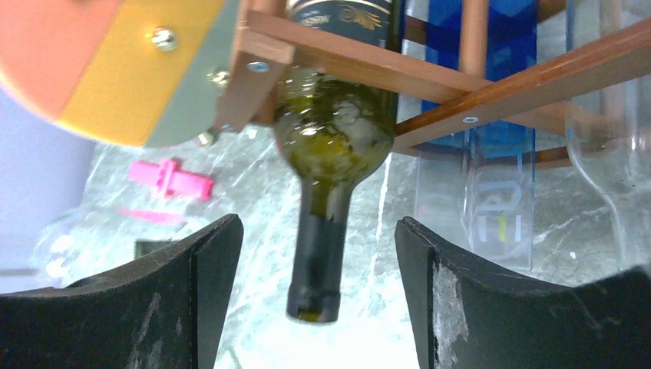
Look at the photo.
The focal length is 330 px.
Along where the gripper points, the separation between its tips and the bottle seen at (x=335, y=113) is 0.06 m.
